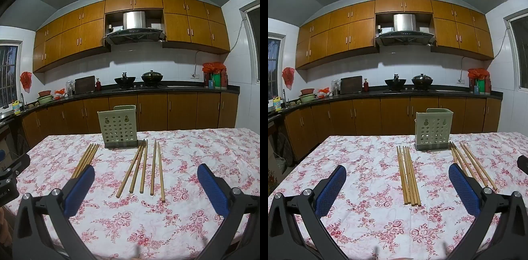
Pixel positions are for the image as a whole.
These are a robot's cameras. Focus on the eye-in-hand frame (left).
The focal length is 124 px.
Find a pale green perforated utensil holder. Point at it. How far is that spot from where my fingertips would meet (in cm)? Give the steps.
Where the fingertips would meet: pixel (147, 165), depth: about 12.9 cm
Pale green perforated utensil holder: pixel (118, 127), depth: about 43.4 cm
Ahead = object depth - fingertip depth = 43.4 - 12.9 = 30.5 cm
Right of the fingertips: about -10.1 cm
Down from the fingertips: about -5.2 cm
Straight-line distance = sqrt(ahead^2 + right^2 + down^2) = sqrt(30.5^2 + (-10.1)^2 + (-5.2)^2) = 32.5 cm
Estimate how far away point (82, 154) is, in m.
0.418
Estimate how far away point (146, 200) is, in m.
0.243
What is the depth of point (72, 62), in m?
1.813
